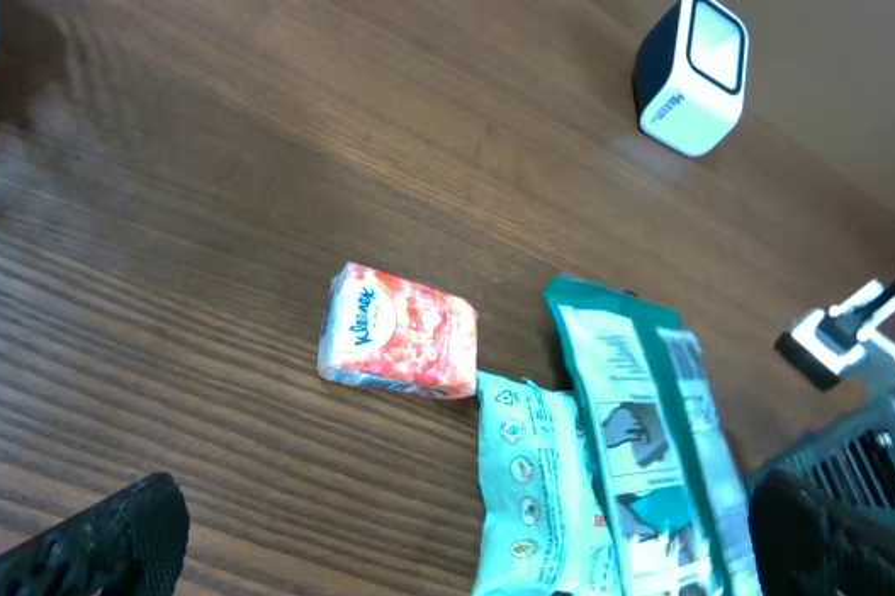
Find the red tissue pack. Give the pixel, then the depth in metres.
399,331, 0.255 meters
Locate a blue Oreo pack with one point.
No blue Oreo pack in view, so I can't say.
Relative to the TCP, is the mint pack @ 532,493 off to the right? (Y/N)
Y
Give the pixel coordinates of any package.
658,444
